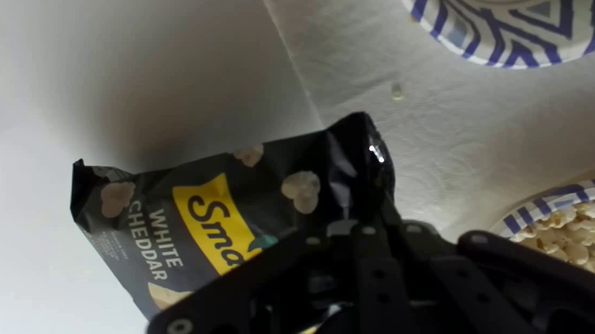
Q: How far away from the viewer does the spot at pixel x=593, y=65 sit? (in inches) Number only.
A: 8.6
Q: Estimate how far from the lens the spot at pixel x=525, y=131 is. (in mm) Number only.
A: 233
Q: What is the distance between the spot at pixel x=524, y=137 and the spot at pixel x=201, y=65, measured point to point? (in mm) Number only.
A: 189
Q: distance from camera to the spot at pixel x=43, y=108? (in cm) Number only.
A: 20.8
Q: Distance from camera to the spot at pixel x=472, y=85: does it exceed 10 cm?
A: Yes
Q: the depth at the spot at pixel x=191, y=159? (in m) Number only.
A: 0.228
